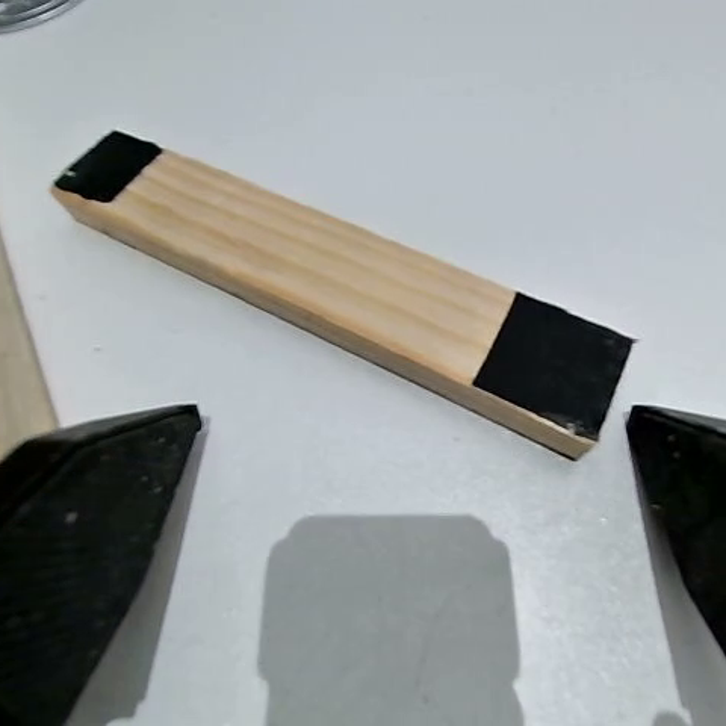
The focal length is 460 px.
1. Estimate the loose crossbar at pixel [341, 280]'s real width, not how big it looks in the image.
2.8 cm.
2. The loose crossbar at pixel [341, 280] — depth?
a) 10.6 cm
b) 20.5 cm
a
